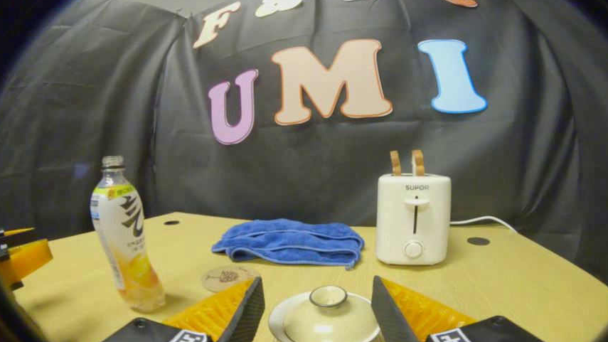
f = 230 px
Please report how much more distance separates the camera from the coaster located at (230, 277) than from the teacup located at (324, 330). Measure in mm.
=> 195 millimeters.
Give me the direct distance from the point at (262, 136) to the teacup located at (324, 330). Measure in mm.
=> 765 millimeters.
Which sits further from the lens, the point at (461, 100) or the point at (262, 136)?
=> The point at (262, 136).
How far back from the lens is the point at (254, 272)? Measure in mm.
=> 345 millimeters.
Looking at this photo, what's the depth of the point at (225, 287)? Measure in mm.
=> 288 millimeters.
Give me the depth of the point at (452, 298). Measure in mm.
=> 211 millimeters.
